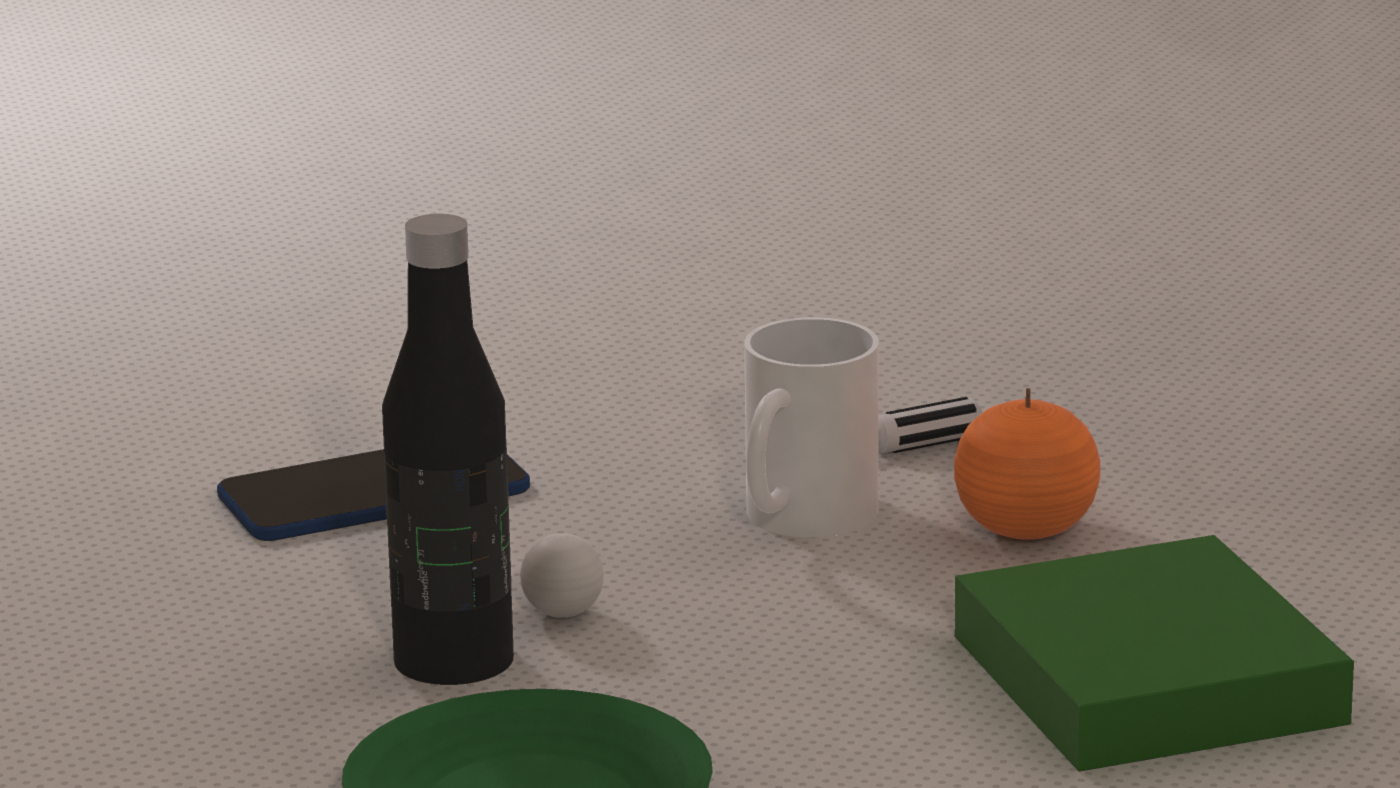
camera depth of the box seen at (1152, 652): 6.8 ft
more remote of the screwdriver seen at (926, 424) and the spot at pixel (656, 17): the spot at pixel (656, 17)
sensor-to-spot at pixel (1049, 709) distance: 6.8 ft
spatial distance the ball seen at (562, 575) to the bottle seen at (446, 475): 0.4 ft
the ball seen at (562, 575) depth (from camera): 7.2 ft
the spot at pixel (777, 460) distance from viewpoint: 7.5 ft
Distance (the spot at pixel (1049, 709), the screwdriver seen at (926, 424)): 1.2 ft
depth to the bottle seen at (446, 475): 6.9 ft
